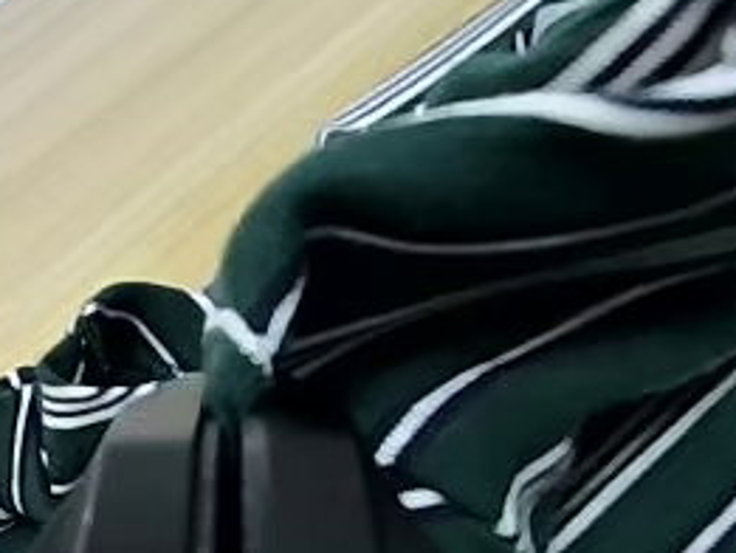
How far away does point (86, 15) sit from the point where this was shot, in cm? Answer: Roughly 52.4 cm
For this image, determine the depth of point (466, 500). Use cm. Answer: Roughly 11.6 cm
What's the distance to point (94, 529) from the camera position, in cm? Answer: Roughly 6.5 cm
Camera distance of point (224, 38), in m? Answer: Roughly 0.407 m
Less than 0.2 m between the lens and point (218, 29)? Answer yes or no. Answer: No
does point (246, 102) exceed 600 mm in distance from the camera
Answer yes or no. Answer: No
